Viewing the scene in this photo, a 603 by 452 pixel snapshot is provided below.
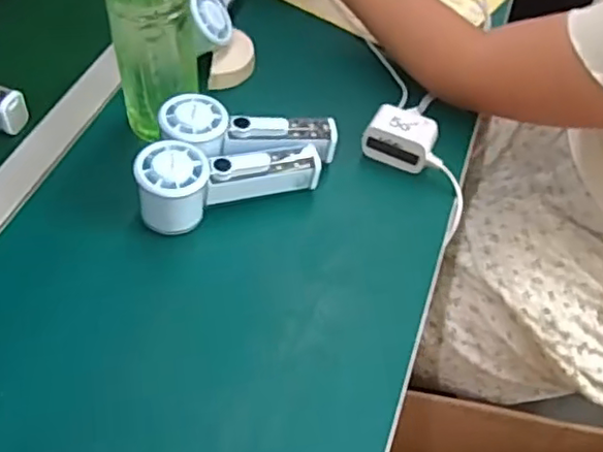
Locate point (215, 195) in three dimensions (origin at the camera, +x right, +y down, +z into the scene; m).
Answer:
(-0.072, -0.025, 0.534)

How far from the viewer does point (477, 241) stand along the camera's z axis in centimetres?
71.9

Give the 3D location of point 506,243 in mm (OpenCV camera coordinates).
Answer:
(225, 19, 709)

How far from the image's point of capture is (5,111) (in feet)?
1.916

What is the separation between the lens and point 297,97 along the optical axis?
65.0 cm

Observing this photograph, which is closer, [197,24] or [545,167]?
[197,24]

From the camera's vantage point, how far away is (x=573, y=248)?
69.4 cm

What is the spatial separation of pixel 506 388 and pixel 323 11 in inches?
20.46

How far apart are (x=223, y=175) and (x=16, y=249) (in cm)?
17.8

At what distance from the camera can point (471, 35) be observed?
58.3 cm

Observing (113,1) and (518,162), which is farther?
(518,162)

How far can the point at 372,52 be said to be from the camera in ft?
2.276

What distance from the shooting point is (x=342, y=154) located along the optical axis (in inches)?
23.94

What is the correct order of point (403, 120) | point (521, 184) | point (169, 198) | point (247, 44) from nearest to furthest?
point (169, 198), point (403, 120), point (247, 44), point (521, 184)

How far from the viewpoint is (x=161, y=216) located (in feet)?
1.705

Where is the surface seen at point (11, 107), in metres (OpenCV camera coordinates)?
(-0.265, -0.108, 0.589)

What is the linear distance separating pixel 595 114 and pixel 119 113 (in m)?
0.423

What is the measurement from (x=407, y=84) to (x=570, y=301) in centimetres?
29.0

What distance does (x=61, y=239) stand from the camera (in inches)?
21.00

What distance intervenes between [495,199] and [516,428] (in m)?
0.297

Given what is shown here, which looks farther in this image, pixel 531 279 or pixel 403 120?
pixel 531 279

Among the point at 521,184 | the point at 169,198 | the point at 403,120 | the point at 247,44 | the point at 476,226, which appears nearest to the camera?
the point at 169,198

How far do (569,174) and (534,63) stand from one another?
22.2 cm
